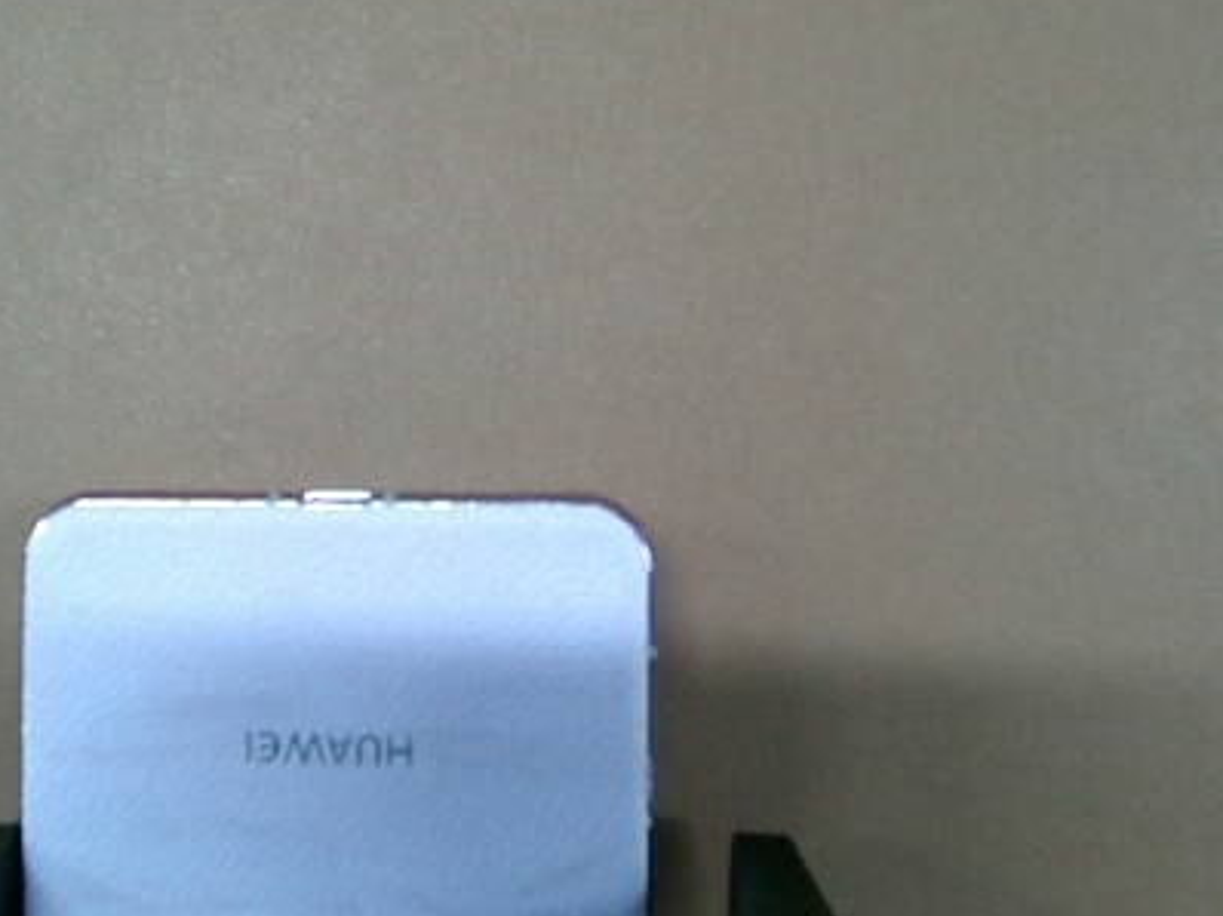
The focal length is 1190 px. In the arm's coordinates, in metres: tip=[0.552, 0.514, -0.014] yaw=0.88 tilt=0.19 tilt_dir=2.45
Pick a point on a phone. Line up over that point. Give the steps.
Phone: pixel (342, 763)
Spot straight below the gripper: (390, 862)
Offset right in the picture ≈ -0.004 m
Offset up in the picture ≈ 0.019 m
Picture right, in the arm's axes = (cos(yaw), sin(yaw)) = (cos(0.88), sin(0.88)) = (0.637, 0.771)
Picture up, in the arm's axes = (-sin(yaw), cos(yaw)) = (-0.771, 0.637)
Move = offset right · picture right + offset up · picture up = -0.004 · (0.637, 0.771) + 0.019 · (-0.771, 0.637) = (-0.017, 0.009) m
Goal = tip + move = (0.552, 0.514) + (-0.017, 0.009) = (0.535, 0.523) m
Length of the move = √((-0.017)² + 0.009²) = 0.019 m
Lined up to begin with (within 0.02 m)? 0.019 < 0.02, so yes
